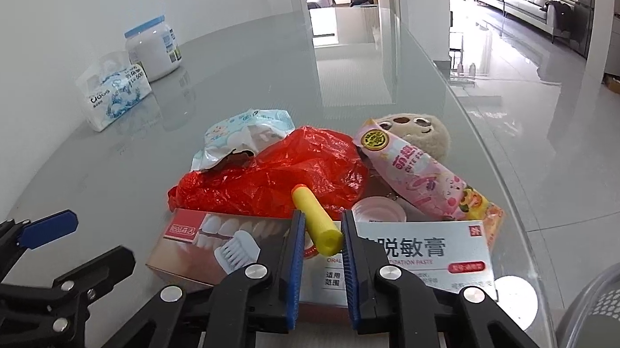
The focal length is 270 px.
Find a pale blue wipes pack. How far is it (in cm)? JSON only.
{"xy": [252, 130], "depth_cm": 25.4}
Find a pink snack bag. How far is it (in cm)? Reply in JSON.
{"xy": [419, 178], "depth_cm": 16.7}
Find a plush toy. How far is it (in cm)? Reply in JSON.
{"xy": [421, 130], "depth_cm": 19.9}
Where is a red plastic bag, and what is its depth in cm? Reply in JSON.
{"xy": [323, 160], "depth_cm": 18.7}
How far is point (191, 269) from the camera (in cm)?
13.8
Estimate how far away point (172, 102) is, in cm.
44.6
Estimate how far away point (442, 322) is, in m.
0.061
